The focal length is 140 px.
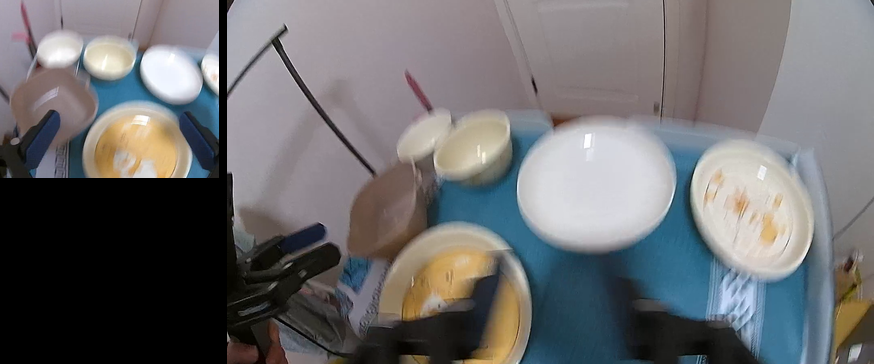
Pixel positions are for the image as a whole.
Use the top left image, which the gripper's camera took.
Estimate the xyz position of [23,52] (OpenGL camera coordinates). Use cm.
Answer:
(-51.3, 20.5, -71.0)

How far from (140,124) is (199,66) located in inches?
11.60

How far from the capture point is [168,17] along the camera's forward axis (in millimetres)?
864

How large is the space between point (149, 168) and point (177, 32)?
80.5 cm

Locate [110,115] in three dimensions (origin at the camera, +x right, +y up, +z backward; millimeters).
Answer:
(1, -49, -257)

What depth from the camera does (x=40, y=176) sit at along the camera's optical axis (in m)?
0.20

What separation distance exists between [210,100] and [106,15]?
1.03 metres

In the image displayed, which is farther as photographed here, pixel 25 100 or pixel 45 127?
pixel 25 100

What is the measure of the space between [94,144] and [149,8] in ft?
3.69

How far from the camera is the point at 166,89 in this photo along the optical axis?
1.011ft

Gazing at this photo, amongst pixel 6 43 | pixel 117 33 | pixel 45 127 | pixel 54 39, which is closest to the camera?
pixel 45 127

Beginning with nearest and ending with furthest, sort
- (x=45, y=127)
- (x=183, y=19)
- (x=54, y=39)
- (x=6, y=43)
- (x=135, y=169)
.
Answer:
1. (x=45, y=127)
2. (x=135, y=169)
3. (x=54, y=39)
4. (x=6, y=43)
5. (x=183, y=19)

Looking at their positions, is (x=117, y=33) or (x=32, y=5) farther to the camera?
(x=117, y=33)

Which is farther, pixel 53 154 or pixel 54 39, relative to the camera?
pixel 54 39

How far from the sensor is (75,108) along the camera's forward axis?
26.8 centimetres

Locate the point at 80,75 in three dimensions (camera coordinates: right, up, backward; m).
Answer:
(-0.068, 0.031, -0.328)

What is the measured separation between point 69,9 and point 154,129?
3.701 feet

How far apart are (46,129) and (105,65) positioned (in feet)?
0.87

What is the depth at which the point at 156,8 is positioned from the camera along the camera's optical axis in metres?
0.99

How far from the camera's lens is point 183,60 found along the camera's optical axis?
1.147ft

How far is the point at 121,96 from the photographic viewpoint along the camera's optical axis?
31.1 cm

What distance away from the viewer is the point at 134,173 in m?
0.22

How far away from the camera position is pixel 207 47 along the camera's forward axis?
0.48 meters
